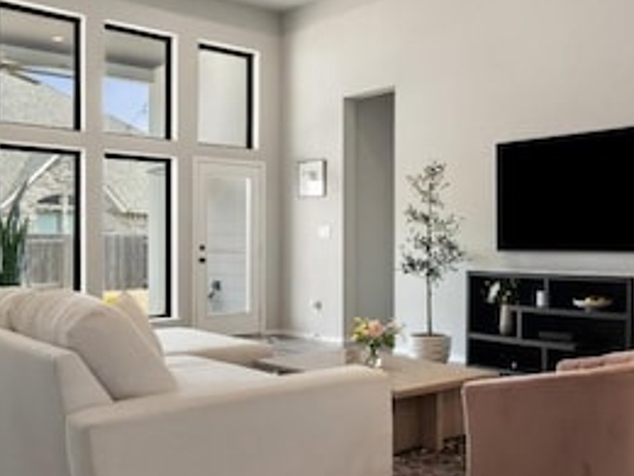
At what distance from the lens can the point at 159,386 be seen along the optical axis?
2.55m

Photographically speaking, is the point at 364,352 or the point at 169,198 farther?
the point at 169,198

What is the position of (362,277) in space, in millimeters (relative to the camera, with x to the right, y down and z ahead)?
(526, 426, 7982)

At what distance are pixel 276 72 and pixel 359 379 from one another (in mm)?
6430

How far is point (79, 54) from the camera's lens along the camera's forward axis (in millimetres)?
7582

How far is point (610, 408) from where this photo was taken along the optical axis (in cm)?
228

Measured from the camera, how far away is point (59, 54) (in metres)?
7.57

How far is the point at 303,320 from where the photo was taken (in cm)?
834

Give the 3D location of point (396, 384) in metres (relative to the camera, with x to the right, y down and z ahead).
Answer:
(0.40, 0.72, 3.58)

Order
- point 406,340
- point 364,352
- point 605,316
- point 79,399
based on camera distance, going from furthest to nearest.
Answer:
point 406,340
point 605,316
point 364,352
point 79,399

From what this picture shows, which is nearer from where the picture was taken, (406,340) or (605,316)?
(605,316)

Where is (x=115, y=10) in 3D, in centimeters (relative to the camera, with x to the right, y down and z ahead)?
(-188, -220, 767)

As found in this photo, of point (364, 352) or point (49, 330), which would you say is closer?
point (49, 330)

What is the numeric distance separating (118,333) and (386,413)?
1.04m

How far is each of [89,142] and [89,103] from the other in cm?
37

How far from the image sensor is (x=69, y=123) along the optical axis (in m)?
7.53

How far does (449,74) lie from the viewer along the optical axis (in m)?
6.57

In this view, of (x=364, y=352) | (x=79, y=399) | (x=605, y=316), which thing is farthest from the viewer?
(x=605, y=316)

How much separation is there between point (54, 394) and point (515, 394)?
1479 millimetres

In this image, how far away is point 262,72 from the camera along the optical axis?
8.62 m

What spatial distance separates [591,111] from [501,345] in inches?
78.1

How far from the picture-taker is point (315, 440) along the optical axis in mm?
2704

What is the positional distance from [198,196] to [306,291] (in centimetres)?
153
